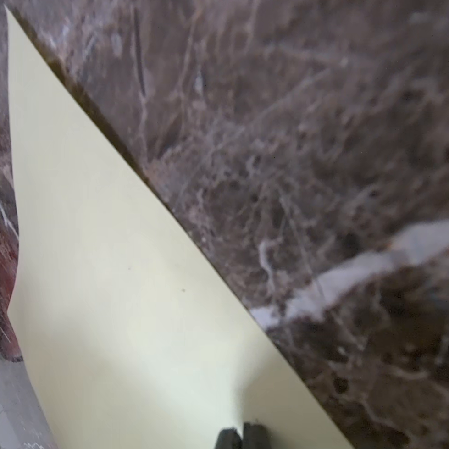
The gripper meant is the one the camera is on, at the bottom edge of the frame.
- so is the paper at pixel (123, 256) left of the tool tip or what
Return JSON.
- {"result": true}
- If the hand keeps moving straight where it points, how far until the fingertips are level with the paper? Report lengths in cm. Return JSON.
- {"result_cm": 4}
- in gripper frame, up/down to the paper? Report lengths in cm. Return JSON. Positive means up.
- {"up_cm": 4}
